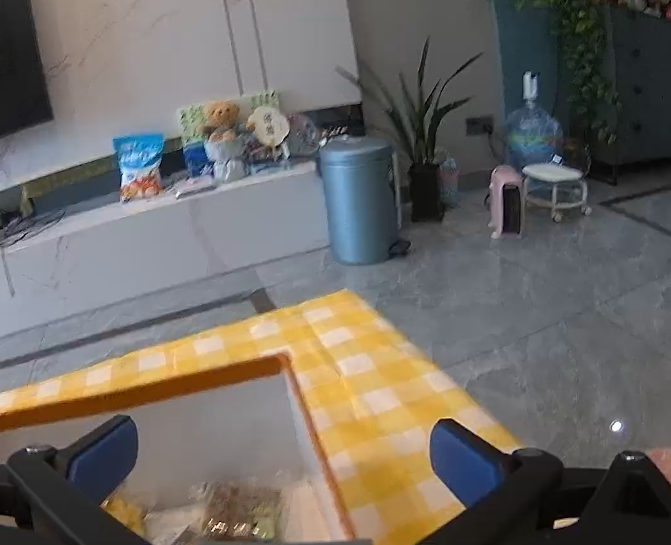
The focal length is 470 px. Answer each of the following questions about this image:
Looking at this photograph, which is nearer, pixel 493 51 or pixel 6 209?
pixel 6 209

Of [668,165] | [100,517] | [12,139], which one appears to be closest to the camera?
[100,517]

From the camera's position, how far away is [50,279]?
4.695 ft

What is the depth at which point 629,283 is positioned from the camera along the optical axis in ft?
4.269

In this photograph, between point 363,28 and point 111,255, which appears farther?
point 363,28

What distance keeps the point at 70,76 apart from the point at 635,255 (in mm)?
2121

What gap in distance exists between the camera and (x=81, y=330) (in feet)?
4.641

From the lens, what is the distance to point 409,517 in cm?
28.1

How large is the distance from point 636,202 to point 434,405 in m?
2.122

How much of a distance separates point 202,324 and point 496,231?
3.545 feet

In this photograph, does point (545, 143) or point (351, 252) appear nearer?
point (351, 252)

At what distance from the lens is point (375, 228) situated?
1.577 meters

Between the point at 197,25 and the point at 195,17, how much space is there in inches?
1.26

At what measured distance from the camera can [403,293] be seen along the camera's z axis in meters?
1.404

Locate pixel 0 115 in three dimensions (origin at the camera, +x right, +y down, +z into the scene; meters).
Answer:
(-1.153, -0.581, 1.311)

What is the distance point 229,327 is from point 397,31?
69.12 inches

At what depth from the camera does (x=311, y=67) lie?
5.820 feet

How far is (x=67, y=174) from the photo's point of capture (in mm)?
1582

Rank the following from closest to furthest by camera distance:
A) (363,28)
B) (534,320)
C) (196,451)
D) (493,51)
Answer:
(196,451)
(534,320)
(363,28)
(493,51)

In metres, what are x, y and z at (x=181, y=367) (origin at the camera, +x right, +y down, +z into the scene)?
(-0.157, 0.096, 0.464)

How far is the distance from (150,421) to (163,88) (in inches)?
64.31

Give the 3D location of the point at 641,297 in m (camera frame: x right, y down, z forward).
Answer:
(0.925, 0.058, 1.225)

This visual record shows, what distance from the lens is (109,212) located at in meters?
1.533
